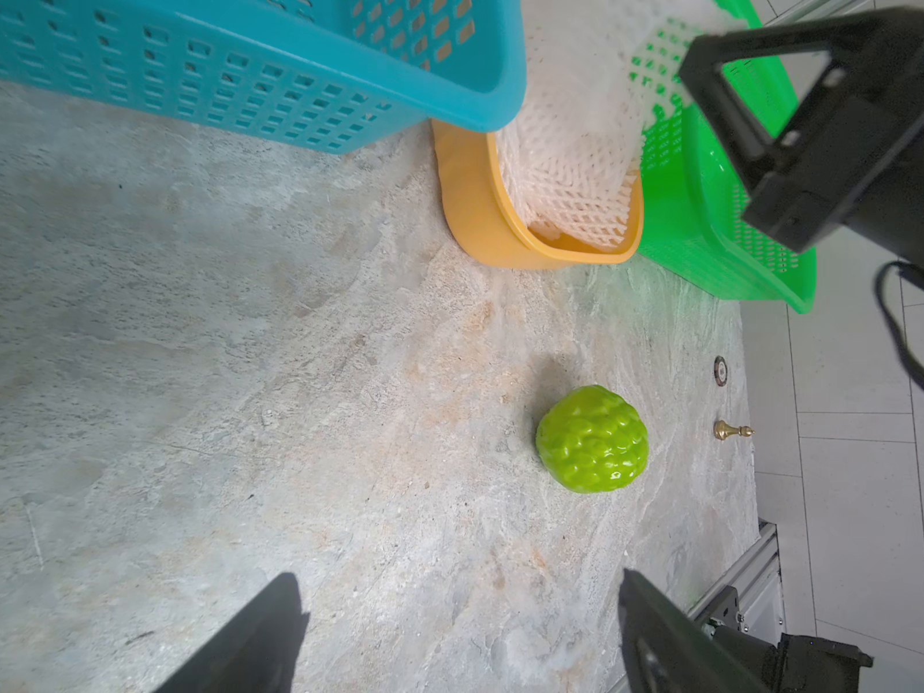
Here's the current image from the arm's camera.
depth to the blue basket at (323,75): 4.6 in
finger alignment to the blue basket at (323,75): 1.7 in to the left; 4.3 in up
